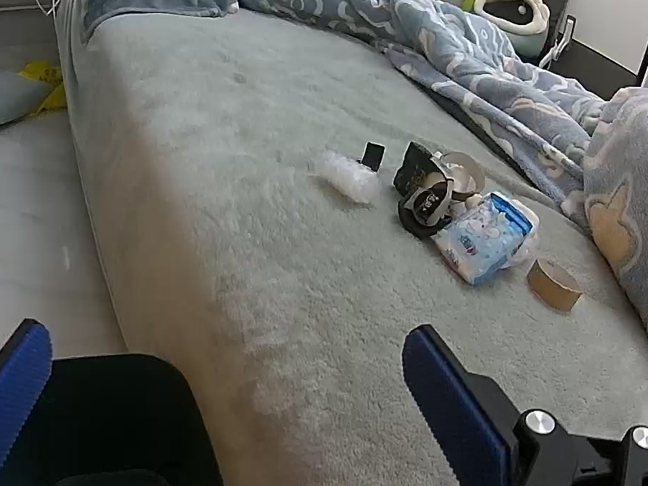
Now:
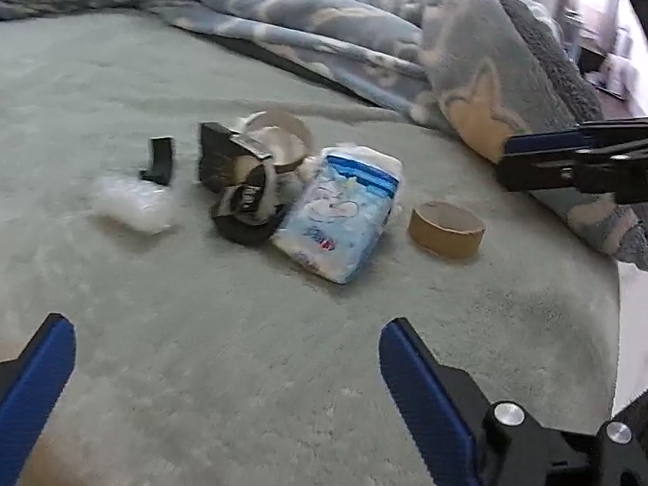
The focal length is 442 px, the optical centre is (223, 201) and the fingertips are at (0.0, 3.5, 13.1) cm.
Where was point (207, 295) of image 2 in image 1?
[379, 252]
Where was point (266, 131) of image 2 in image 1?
[454, 166]
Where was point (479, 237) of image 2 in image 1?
[575, 298]
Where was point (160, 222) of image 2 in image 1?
[362, 197]
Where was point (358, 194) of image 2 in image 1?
[503, 225]
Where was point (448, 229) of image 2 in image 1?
[555, 280]
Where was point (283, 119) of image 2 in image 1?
[468, 163]
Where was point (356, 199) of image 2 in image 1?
[500, 227]
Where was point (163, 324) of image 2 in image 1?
[344, 256]
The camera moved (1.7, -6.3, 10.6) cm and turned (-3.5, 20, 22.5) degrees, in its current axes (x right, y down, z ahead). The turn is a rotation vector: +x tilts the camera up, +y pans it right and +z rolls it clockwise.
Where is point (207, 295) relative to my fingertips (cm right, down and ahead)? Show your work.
Same point in image 1: (379, 252)
Lens distortion: small
Without the rotation = (379, 252) rotated by (3.5, -20, -22.5) degrees = (224, 192)
Shift in y = 192 - 295 = -103 px
Pixels from centre = 192 - 201 = -9 px
Depth = (focal length * move down - pixels from centre * move ahead) / shift = (442 * (-6.3) - (-9) * 10.6) / (-103) = (-2784.6 - (-95.4)) / (-103) = -2689.2 / (-103) = 26.1 cm
Right of the camera = (x - centre x) * depth / focal length = (207 - 223) * 26.1 / 442 = -0.9 cm
Down from the camera = (y - centre y) * depth / focal length = (295 - 201) * 26.1 / 442 = 5.6 cm
From the fingertips = (right, down, depth) - fingertips = (-0.9, 5.6, 26.1) - (0.0, 3.5, 13.1) = (-0.9, 2.1, 13.0) cm
Would the fingertips close on that exact spot? no
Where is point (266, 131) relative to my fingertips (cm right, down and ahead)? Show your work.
Same point in image 1: (454, 166)
Lens distortion: too large to triangulate
Estimated depth ≈ 34.2 cm
Right of the camera = (x - centre x) * depth / focal length = (266 - 223) * 34.2 / 442 = 3.3 cm
Down from the camera = (y - centre y) * depth / focal length = (131 - 201) * 34.2 / 442 = -5.4 cm
From the fingertips = (right, down, depth) - fingertips = (3.3, -5.4, 34.2) - (0.0, 3.5, 13.1) = (3.3, -8.9, 21.1) cm
Would the fingertips close on that exact spot? no
